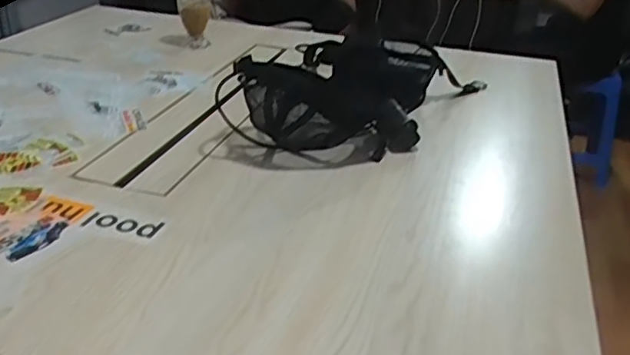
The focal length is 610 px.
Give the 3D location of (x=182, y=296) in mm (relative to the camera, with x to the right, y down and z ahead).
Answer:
(-138, 124, 639)

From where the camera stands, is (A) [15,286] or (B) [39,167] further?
(B) [39,167]

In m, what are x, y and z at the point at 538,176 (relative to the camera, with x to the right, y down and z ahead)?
(0.340, -0.002, 0.933)

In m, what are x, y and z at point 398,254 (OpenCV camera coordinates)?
(0.099, 0.092, 0.731)

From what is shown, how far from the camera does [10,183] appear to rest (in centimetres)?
83.7

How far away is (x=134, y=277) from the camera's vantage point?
664 mm

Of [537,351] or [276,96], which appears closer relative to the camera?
[537,351]

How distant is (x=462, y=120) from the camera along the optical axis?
111.2 centimetres

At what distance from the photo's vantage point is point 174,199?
32.21 inches

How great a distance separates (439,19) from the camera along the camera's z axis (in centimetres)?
237.8

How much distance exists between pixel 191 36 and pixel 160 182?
717mm

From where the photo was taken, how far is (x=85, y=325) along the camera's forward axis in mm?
595

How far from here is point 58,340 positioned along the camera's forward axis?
57.6 cm

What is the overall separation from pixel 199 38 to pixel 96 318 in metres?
0.997

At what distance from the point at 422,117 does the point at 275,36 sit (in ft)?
1.801

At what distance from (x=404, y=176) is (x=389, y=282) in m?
0.263

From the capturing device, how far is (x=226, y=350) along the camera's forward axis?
567 mm

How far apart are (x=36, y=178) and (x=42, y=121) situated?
0.208 meters

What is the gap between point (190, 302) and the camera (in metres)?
0.630

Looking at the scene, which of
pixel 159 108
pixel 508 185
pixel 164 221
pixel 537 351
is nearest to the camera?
pixel 537 351

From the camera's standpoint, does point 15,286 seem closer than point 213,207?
Yes

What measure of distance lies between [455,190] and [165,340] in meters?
0.466

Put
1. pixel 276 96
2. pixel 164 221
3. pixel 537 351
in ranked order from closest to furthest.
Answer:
pixel 537 351 → pixel 164 221 → pixel 276 96
